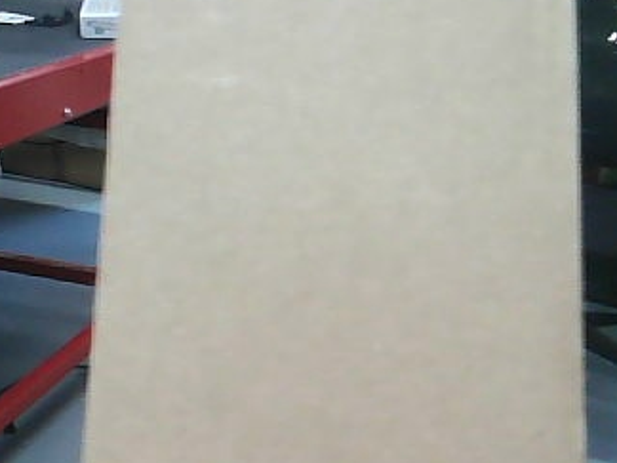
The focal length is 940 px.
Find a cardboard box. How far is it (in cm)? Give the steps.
Pixel: (328, 389)
Edges: (94, 367), (583, 367)
Size in pixels = 583 − 94 = 489 px
Physical size ≈ 4.4 cm
Distance from the camera = focal length × physical size / size in pixels = 940 × 4.4 / 489 = 8.5 cm
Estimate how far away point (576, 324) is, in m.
0.09
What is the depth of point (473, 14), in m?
0.09
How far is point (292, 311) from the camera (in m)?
0.08
